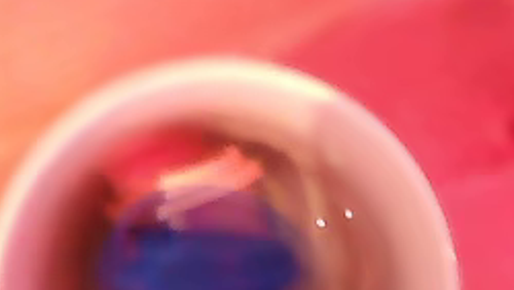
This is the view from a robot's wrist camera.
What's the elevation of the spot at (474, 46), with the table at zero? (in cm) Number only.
0.0
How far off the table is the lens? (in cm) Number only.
23.3
